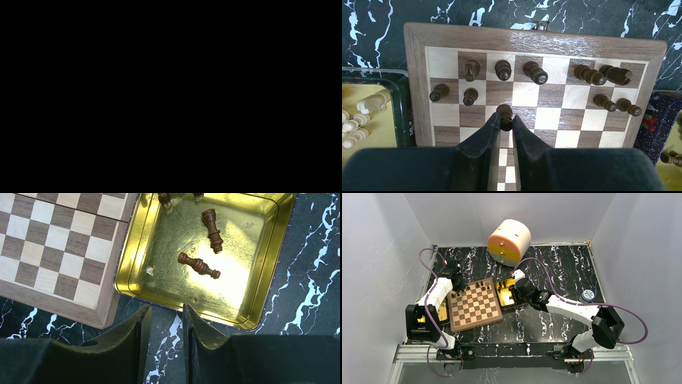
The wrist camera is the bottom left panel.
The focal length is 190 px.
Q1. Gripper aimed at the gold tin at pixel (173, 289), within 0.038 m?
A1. No.

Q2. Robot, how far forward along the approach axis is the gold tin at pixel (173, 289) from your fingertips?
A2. Around 0.082 m.

